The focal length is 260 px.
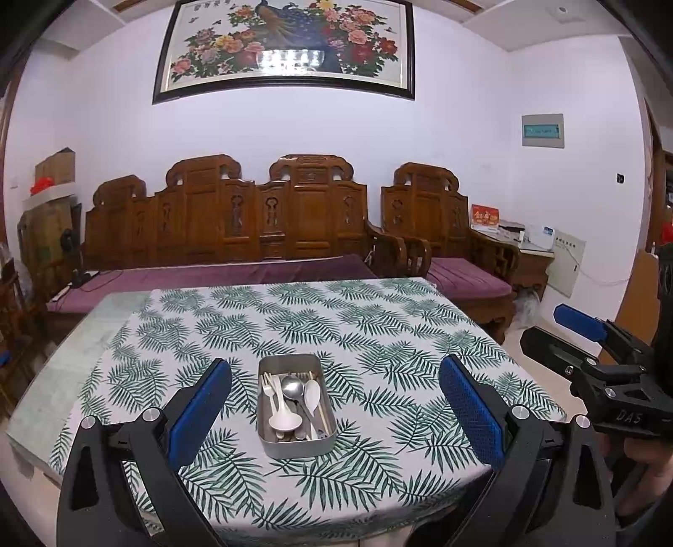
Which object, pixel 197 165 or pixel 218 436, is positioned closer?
pixel 218 436

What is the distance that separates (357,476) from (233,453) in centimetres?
20.2

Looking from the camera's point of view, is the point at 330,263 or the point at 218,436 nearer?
the point at 218,436

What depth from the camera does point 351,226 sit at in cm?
160.9

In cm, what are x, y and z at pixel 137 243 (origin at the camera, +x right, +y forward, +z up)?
(-134.1, 135.0, 28.7)

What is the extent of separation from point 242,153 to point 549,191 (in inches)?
88.41

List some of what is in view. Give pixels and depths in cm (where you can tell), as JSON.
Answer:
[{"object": "steel spoon", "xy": [293, 388], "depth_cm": 45.4}, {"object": "table", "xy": [105, 319]}, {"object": "carved wooden sofa", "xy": [261, 219], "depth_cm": 150.2}, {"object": "leaf-print cloth", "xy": [378, 332], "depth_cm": 69.3}, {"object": "small metal tin", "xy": [328, 441], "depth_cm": 34.3}]

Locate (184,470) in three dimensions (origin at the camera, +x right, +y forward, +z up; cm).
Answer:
(-24.4, 28.3, -29.5)

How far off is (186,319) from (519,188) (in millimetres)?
2444

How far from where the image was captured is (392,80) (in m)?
1.335

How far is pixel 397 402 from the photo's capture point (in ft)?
1.526

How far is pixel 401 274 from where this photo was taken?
1136 mm

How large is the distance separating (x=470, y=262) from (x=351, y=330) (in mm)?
1324

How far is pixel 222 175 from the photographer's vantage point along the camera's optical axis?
1.409 meters

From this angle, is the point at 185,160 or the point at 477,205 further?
the point at 477,205

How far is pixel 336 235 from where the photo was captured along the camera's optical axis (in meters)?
1.602

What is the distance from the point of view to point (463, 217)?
1.724 metres

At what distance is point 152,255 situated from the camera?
4.547 ft
